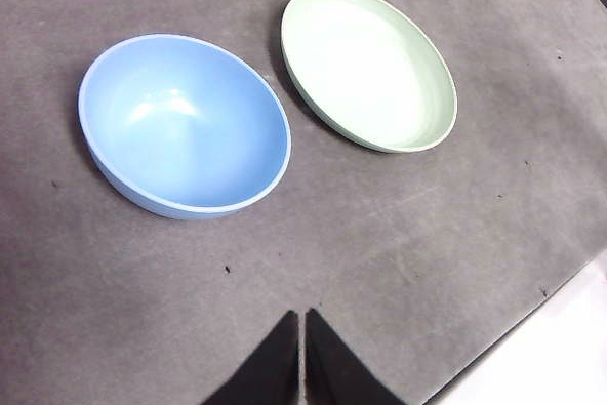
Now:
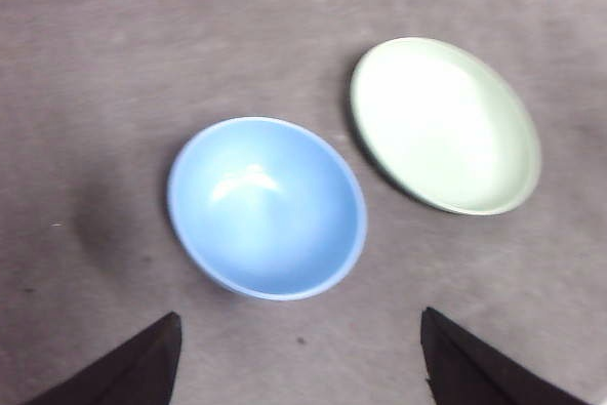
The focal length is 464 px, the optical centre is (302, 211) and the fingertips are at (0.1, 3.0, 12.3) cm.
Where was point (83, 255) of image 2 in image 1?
out of view
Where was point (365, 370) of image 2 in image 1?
[293, 296]
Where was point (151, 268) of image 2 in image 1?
[60, 194]
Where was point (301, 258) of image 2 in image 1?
[227, 182]
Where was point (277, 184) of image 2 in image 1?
[200, 111]
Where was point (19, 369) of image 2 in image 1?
out of view
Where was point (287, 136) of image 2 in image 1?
[211, 60]
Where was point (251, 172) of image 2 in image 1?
[172, 98]
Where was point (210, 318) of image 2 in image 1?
[127, 246]
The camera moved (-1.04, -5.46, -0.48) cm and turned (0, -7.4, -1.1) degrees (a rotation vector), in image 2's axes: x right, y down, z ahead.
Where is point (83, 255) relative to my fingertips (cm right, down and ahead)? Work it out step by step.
Same point in image 1: out of view, so can't triangulate
Depth by eye ≈ 31.7 cm
Right of the camera = (x − centre x) × depth / focal length = (83 − 302) × 31.7 / 464 = -15.0 cm
Down from the camera = (y − centre y) × depth / focal length = (255 − 211) × 31.7 / 464 = 3.0 cm
From the fingertips = (right, down, depth) − fingertips = (-15.0, 3.0, 31.7) − (0.1, 3.0, 12.3) = (-15.1, 0.0, 19.4) cm
Between the fingers? no
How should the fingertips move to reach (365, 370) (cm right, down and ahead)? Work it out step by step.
Same point in image 1: (293, 296)
Lens distortion: small
Corrected for the turn = (293, 296) rotated by (0, 7.4, 1.1) degrees = (351, 297)
Shift in y = 297 − 370 = -73 px
Pixels from centre = 297 − 211 = 86 px
Depth = (focal length × move down − pixels from centre × move ahead) / shift = (464 × (-5.46) − 86 × (-0.48)) / (-73) = (-2533.44 − (-41.28)) / (-73) = -2492.16 / (-73) = 34.1 cm
Right of the camera = (x − centre x) × depth / focal length = (365 − 302) × 34.1 / 464 = 4.6 cm
Down from the camera = (y − centre y) × depth / focal length = (370 − 211) × 34.1 / 464 = 11.7 cm
From the fingertips = (right, down, depth) − fingertips = (4.6, 11.7, 34.1) − (0.1, 3.0, 12.3) = (4.5, 8.7, 21.8) cm
Between the fingers? no
